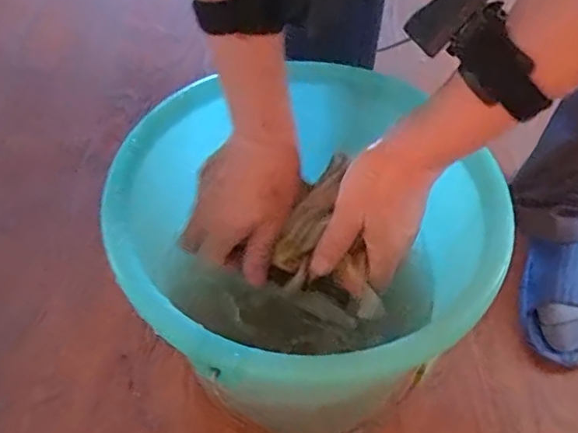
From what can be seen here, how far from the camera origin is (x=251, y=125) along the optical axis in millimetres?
427

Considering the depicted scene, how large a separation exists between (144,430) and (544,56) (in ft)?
1.560

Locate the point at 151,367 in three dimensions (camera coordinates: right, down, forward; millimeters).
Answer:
(-137, 149, 595)

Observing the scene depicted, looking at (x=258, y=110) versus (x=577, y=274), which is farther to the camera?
(x=577, y=274)

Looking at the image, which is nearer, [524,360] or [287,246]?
[287,246]

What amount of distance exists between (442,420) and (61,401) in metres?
0.365

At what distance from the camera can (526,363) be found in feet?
1.991

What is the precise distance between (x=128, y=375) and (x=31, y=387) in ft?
0.293

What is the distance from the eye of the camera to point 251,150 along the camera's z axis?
43.4 centimetres

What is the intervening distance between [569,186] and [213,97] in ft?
1.299

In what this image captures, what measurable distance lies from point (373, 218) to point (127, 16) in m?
0.790

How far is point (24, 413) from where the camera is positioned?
1.850 feet

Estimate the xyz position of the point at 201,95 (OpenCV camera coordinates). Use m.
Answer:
(-0.074, -0.104, 0.484)

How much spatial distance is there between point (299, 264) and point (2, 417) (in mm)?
331

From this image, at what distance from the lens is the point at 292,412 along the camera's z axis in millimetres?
554

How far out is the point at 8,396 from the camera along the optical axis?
576 millimetres

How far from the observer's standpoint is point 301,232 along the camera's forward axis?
45.3cm

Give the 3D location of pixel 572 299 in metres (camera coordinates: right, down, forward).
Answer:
(0.306, 0.088, 0.609)

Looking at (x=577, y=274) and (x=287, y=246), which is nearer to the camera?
(x=287, y=246)

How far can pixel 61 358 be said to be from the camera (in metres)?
0.592

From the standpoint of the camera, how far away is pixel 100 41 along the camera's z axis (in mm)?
977
